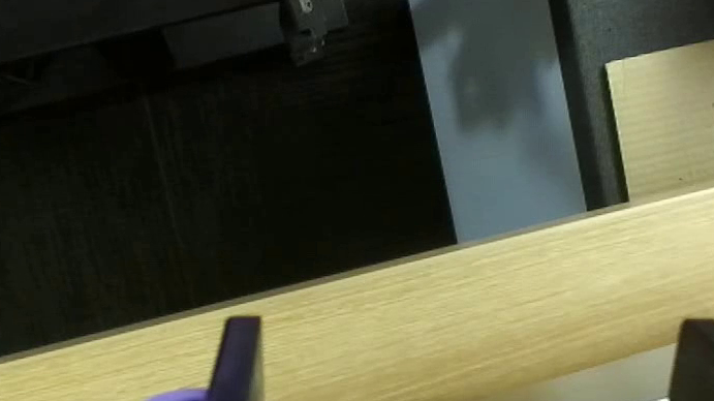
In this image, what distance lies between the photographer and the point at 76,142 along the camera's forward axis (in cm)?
119.6

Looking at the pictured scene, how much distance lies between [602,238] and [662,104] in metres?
0.27

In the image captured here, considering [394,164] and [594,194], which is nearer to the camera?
[594,194]

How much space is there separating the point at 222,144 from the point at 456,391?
2.711 feet

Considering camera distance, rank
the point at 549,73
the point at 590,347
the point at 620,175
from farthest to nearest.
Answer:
the point at 549,73, the point at 620,175, the point at 590,347

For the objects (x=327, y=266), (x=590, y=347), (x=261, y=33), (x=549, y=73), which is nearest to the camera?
(x=590, y=347)

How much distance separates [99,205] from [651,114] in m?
0.85

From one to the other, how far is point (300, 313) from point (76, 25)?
230mm

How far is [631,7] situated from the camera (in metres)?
0.71

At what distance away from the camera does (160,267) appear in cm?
122.4

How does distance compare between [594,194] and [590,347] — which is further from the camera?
[594,194]

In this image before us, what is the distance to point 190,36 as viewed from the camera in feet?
3.67

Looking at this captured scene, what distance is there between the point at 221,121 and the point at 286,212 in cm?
18.0

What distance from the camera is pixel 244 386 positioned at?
0.410 ft

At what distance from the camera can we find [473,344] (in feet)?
1.58

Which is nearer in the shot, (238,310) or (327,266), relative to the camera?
(238,310)

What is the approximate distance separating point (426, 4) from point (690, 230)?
2.326 feet

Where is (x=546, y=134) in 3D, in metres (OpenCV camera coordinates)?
(0.198, -0.068, 0.812)

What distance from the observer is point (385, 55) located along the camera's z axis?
1.26 m

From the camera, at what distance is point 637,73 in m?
0.71

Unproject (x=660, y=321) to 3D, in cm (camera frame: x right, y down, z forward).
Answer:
(19.8, 8.0, 49.9)

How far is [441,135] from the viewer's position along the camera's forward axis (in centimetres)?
119.5

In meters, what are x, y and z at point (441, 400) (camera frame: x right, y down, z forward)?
(0.054, 0.128, 0.477)
